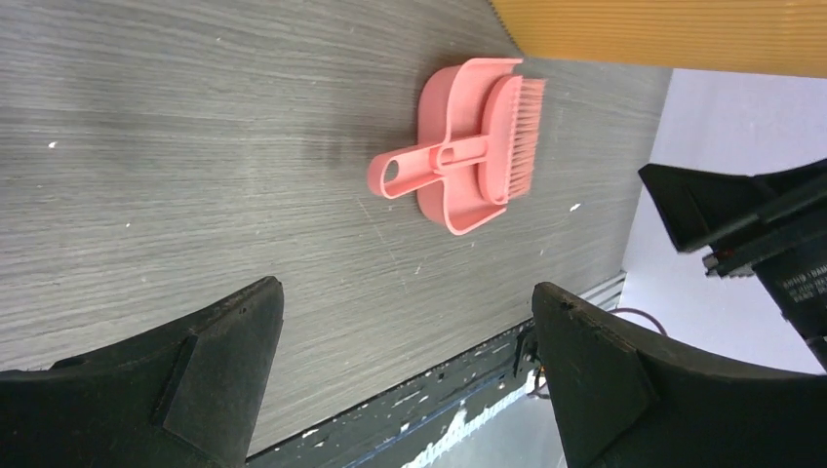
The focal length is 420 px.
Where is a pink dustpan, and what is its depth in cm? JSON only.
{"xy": [457, 155], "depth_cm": 33.0}
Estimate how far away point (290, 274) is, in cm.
28.0
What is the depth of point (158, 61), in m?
0.195
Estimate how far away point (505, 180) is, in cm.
40.0
